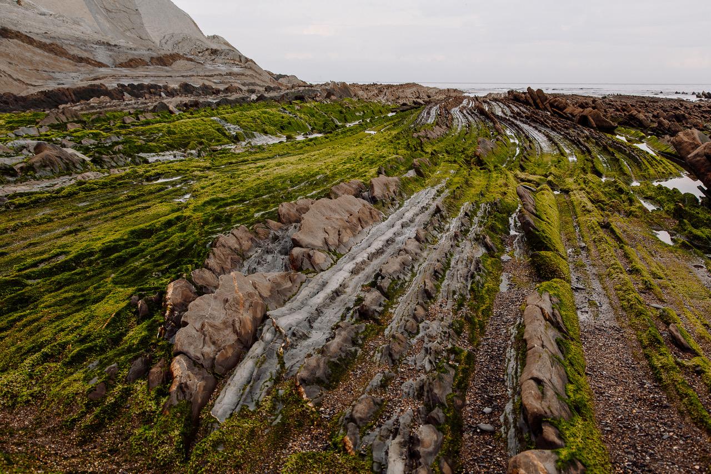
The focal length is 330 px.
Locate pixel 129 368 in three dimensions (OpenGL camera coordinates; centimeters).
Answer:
(-1046, -607, -1533)

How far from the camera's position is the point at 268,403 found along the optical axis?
46.4 ft

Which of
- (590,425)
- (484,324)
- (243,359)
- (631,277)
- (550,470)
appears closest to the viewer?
(550,470)

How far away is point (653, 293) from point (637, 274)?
2443 millimetres

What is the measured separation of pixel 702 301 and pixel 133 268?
36.5 metres

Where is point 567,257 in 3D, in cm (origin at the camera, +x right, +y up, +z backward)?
(1710, -165, -2662)

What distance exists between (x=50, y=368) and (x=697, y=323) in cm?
3330

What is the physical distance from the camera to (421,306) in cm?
1970

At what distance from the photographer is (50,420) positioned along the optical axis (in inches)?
511

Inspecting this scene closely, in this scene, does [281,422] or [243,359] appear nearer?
[281,422]

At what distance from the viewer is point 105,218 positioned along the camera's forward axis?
94.4 ft

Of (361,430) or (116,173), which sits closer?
(361,430)

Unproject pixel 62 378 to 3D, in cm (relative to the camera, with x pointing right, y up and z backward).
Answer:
(-1306, -629, -1475)

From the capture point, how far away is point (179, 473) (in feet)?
39.0

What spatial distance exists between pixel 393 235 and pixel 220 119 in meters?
48.4

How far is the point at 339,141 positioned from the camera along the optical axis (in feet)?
206

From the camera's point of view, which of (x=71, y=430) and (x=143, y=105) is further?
(x=143, y=105)

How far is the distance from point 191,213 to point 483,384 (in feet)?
87.6

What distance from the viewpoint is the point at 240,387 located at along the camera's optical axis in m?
14.6

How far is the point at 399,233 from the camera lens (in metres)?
28.7

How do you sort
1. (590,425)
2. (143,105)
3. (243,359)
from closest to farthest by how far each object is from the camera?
(590,425) → (243,359) → (143,105)

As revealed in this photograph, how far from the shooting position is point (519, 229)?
31078 mm

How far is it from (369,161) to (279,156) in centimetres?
1504
